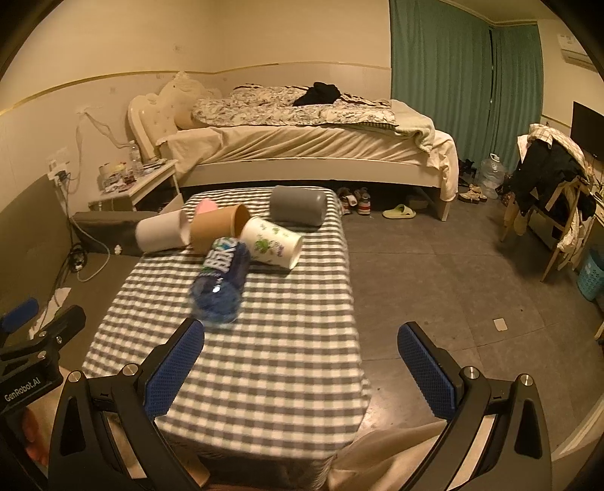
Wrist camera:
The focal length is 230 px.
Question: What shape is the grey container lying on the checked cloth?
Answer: It is roughly cylindrical.

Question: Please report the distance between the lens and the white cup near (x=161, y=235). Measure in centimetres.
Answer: 37.2 centimetres.

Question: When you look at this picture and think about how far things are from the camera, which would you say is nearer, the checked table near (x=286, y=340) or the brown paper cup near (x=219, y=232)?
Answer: The checked table.

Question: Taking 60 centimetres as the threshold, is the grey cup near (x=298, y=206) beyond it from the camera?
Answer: No.

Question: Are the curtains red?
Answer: No, the curtains are green.

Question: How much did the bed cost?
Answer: Can't tell from the photo.

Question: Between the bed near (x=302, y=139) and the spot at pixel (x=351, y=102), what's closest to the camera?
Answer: The bed near (x=302, y=139).

